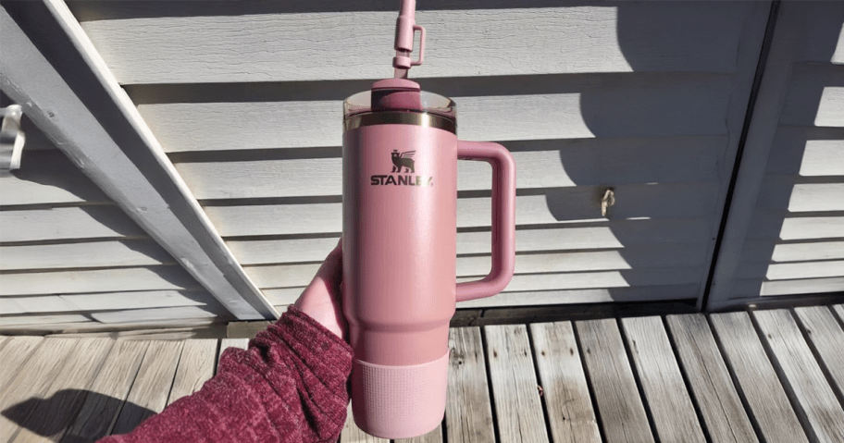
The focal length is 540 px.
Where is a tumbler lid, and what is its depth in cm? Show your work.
Location: (399, 100)
Edges: (344, 100), (455, 104)
Size in pixels = √((455 - 344)² + (104 - 100)²) = 111 px
Actual size ≈ 8.4 cm
Distance = focal length × actual size / size in pixels = 540 × 8.4 / 111 = 40.9 cm
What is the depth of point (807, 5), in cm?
56.6
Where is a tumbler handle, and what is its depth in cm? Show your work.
Location: (498, 218)
Edges: (494, 294), (496, 144)
Size in pixels = √((496 - 494)² + (294 - 144)²) = 150 px
Actual size ≈ 12.8 cm
Distance = focal length × actual size / size in pixels = 540 × 12.8 / 150 = 46.1 cm
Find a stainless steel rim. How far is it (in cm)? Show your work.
Location: (400, 120)
Edges: (344, 119), (456, 123)
Size in pixels = √((456 - 344)² + (123 - 119)²) = 112 px
Actual size ≈ 8.4 cm
Distance = focal length × actual size / size in pixels = 540 × 8.4 / 112 = 40.5 cm
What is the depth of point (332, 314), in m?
0.458
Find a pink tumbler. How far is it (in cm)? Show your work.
Location: (409, 251)
Edges: (401, 436), (417, 84)
Size in pixels = √((417 - 401)² + (436 - 84)²) = 352 px
Actual size ≈ 27.4 cm
Distance = focal length × actual size / size in pixels = 540 × 27.4 / 352 = 42.0 cm
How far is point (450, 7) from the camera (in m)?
0.535
